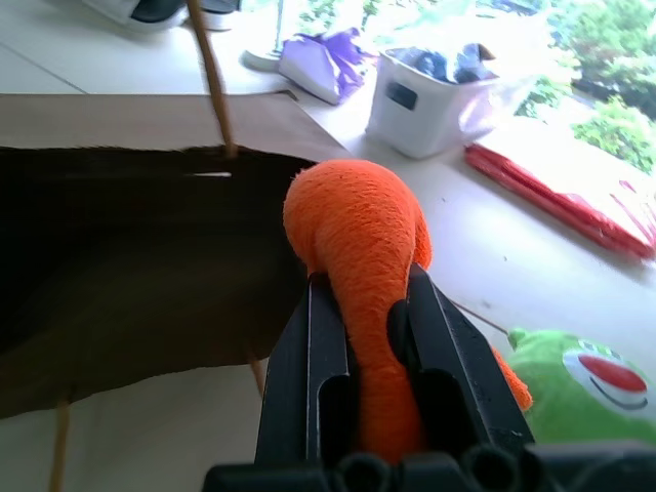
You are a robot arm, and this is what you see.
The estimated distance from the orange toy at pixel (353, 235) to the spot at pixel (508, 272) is three hundred eight millimetres.
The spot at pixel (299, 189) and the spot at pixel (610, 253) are four hundred twenty-eight millimetres apart.
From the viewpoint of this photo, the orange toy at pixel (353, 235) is eighty millimetres away.
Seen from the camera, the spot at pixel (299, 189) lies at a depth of ninety-seven millimetres.
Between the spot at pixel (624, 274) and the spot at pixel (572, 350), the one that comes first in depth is the spot at pixel (572, 350).
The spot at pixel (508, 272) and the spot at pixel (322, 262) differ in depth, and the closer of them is the spot at pixel (322, 262).
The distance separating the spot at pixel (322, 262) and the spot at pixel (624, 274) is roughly four hundred eighteen millimetres.
